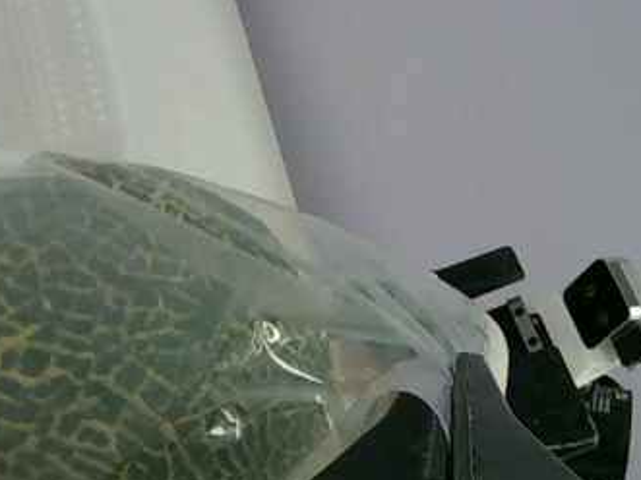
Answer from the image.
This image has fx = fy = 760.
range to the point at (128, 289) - 18 cm.
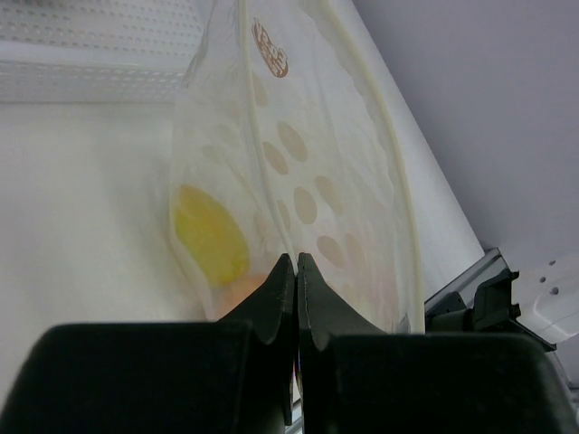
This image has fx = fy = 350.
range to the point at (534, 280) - 36 cm.
